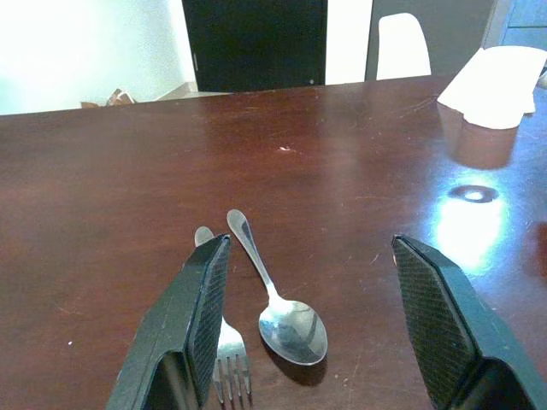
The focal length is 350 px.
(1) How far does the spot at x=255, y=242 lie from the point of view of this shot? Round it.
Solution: 32 cm.
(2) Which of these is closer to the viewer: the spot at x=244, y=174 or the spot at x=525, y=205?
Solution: The spot at x=525, y=205.
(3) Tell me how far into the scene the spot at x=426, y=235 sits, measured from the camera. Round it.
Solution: 31 cm.
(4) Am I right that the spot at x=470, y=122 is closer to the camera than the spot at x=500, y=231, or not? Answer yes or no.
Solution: No.
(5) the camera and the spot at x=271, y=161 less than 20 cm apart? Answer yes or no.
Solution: No.
